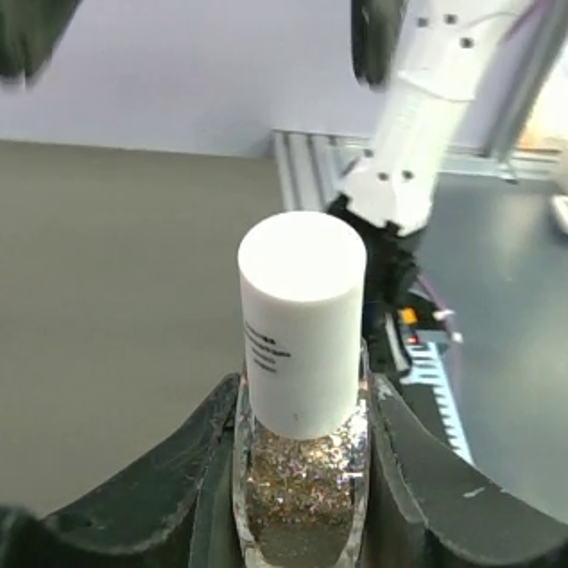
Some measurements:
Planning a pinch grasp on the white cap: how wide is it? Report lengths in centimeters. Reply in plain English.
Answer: To grasp the white cap, the gripper must open about 1.4 centimeters.
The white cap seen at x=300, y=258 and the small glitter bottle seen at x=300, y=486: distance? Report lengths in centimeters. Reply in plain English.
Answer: As the crow flies, the white cap seen at x=300, y=258 to the small glitter bottle seen at x=300, y=486 is 3.7 centimeters.
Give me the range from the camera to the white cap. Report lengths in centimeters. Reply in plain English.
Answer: By my estimate, the white cap is 8.1 centimeters from the camera.
